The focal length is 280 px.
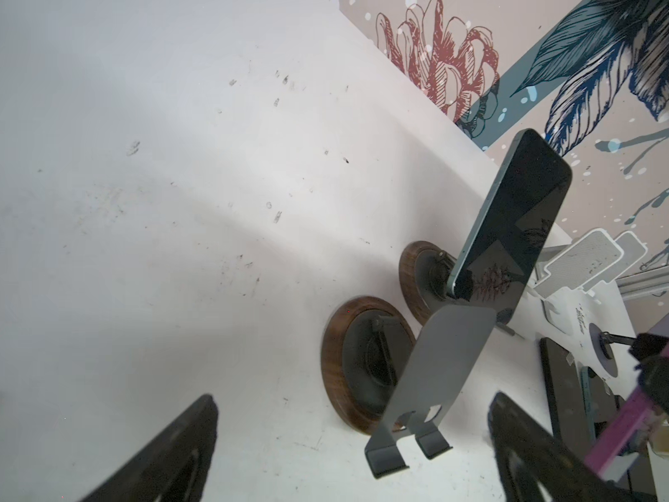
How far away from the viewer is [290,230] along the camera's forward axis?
0.746 ft

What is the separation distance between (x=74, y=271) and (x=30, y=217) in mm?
33

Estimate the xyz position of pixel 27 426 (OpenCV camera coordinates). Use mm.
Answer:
(-126, 68, 126)

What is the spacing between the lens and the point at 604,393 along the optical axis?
0.392 meters

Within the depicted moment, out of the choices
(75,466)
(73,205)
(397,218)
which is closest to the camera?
(75,466)

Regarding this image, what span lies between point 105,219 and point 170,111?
0.296 feet

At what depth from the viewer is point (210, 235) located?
0.193 m

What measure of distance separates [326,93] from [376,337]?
0.257m

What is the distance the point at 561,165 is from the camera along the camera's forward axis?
0.232 meters

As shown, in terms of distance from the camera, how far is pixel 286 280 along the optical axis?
21.0 centimetres

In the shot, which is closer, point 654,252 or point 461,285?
point 461,285

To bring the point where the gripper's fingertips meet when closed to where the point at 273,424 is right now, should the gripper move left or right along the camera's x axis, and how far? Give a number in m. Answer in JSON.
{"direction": "left", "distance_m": 0.041}

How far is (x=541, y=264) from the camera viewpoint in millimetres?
320

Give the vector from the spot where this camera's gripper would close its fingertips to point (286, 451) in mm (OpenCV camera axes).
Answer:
(-33, 61, 74)

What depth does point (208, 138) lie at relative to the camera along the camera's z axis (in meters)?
0.220

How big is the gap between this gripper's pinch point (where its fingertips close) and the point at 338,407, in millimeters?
109

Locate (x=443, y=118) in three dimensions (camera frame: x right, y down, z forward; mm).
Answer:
(189, -215, 473)

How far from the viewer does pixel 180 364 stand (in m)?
0.159

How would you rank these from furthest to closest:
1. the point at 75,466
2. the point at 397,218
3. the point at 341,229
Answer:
1. the point at 397,218
2. the point at 341,229
3. the point at 75,466

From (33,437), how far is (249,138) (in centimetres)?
20.3

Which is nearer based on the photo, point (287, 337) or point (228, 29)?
point (287, 337)

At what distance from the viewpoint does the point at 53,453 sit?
12.6 centimetres

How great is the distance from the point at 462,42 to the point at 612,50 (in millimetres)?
222

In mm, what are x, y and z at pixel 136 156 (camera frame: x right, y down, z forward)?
(-126, -57, 188)

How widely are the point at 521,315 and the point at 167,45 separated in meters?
0.472

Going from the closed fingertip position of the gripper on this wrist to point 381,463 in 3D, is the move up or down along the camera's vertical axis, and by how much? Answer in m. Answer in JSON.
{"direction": "down", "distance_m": 0.067}

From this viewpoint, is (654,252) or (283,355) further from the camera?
(654,252)
